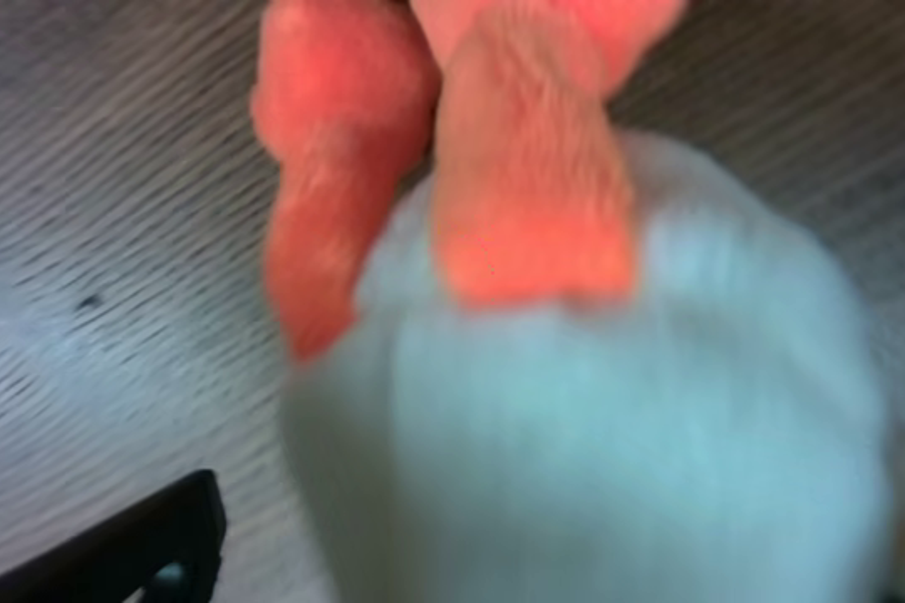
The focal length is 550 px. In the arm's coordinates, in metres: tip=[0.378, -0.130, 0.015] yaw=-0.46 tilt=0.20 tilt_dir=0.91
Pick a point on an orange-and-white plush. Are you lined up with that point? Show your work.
Orange-and-white plush: at (558, 449)
Spot straight below the gripper: (484, 432)
Offset right in the picture: about 0.007 m
Offset up in the picture: about 0.025 m (as if seen from straight overhead; perspective puts the point's pixel below the landing spot)
Picture right, in the arm's axes = (cos(yaw), sin(yaw)) = (cos(-0.46), sin(-0.46)) = (0.896, -0.444)
Picture up, in the arm's axes = (-sin(yaw), cos(yaw)) = (0.444, 0.896)
Move = offset right * picture right + offset up * picture up = 0.007 * (0.896, -0.444) + 0.025 * (0.444, 0.896) = (0.017, 0.019) m
Goal = tip + move = (0.378, -0.130) + (0.017, 0.019) = (0.395, -0.111) m
Length of the move = sqrt(0.017^2 + 0.019^2) = 0.025 m
Lined up (within 0.02 m)? 0.025 >= 0.02, so no
